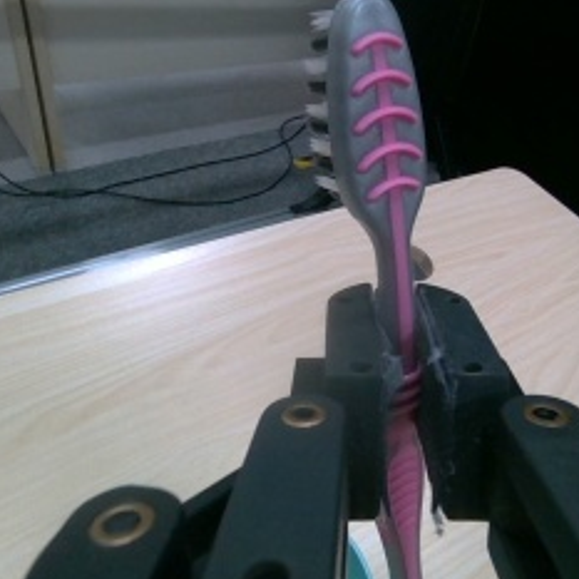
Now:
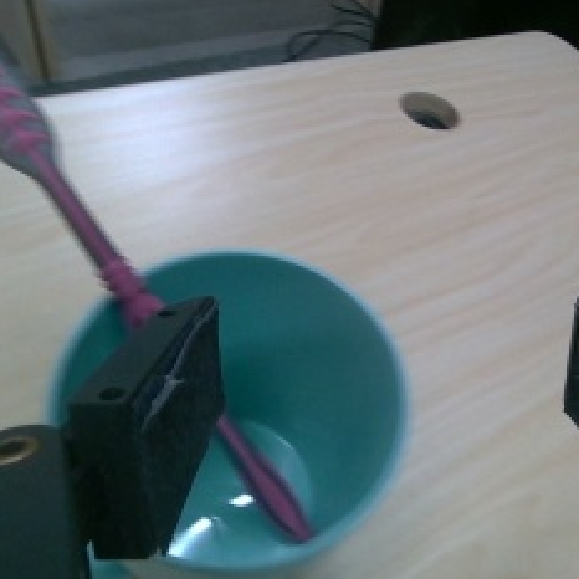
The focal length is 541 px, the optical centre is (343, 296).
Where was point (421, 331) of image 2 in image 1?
hidden
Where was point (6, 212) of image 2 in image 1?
[48, 394]
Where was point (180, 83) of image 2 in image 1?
[190, 251]
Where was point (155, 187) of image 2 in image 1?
[171, 360]
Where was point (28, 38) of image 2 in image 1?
[38, 134]
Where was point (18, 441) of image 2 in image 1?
on the gripper
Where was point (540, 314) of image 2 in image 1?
hidden
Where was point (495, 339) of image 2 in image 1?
hidden
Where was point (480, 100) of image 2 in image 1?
[451, 246]
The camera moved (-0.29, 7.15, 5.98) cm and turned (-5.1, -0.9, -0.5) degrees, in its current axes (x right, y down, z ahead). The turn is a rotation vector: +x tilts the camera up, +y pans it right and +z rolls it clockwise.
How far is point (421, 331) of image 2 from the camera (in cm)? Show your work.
In image 1: hidden, so can't triangulate
Depth ≈ 28.5 cm
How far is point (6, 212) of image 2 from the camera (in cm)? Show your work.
In image 1: (48, 394)
Lens distortion: small
Without the rotation = (48, 394) rotated by (5.1, 0.9, 0.5) degrees = (62, 342)
Parallax in y = 342 - 212 = 130 px
Pixels from centre = 342 - 296 = 46 px
Depth = (focal length × move down - pixels from centre × move ahead) / parallax = (541 × 7.15 - 46 × 5.98) / 130 = (3868.15 - 275.08) / 130 = 3593.07 / 130 = 27.6 cm
